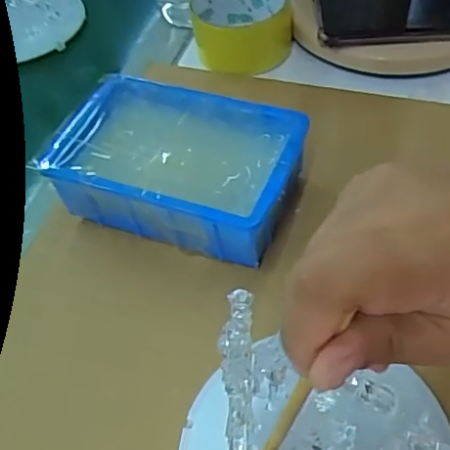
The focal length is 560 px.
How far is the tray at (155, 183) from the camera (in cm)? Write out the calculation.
Opposite edges: (58, 128), (288, 197)
Actual size ≈ 15.6 cm
Size in the image = √((288 − 58)² + (197 − 128)²) = 240 px
Distance from the camera = focal length × actual size / size in the image = 560 × 15.6 / 240 = 36.4 cm
